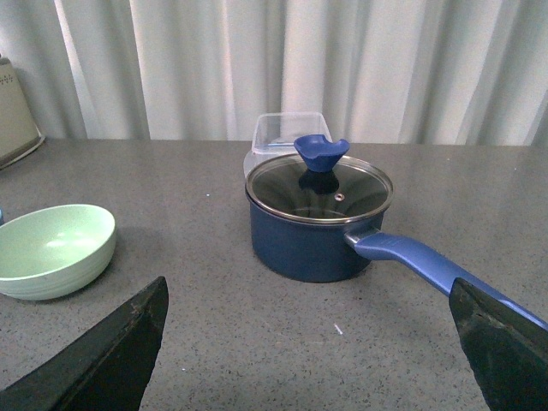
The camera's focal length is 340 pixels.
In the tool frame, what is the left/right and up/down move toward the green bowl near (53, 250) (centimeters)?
left 27.3 centimeters and down 17.5 centimeters
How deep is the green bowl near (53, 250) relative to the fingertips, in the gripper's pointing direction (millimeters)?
approx. 249 millimeters
